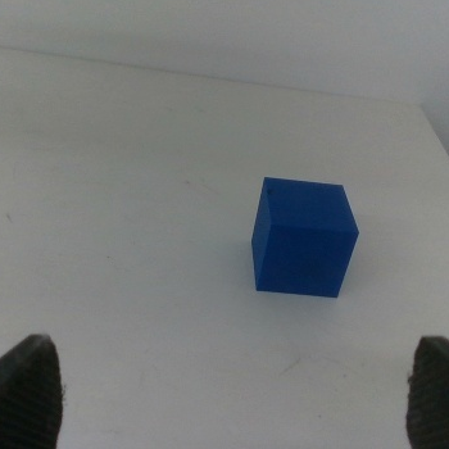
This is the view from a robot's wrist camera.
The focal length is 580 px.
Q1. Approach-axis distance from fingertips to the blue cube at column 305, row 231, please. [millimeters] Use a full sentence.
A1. The forward offset of the blue cube at column 305, row 231 from the gripper's fingertips along the gripper's pointing direction is 206 mm.

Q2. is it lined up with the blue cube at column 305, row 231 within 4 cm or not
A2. Nope.

